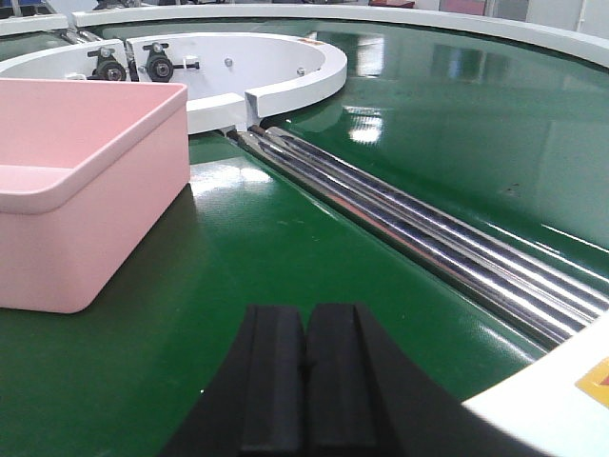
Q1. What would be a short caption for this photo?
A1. Containers and rods on a green surface

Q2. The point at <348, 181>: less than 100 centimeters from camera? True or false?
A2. true

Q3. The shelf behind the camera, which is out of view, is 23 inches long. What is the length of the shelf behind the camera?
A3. The shelf behind the camera is 23 inches long.

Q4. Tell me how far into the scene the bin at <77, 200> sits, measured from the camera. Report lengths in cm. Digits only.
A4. 30.2

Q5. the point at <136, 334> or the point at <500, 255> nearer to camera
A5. point at <136, 334>

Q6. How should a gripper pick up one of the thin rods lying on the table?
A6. Close the jaws across its narrow width near the middle and lift it slowly so it stays balanced.

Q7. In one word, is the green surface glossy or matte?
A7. Glossy

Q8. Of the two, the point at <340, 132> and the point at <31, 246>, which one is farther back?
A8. point at <340, 132>

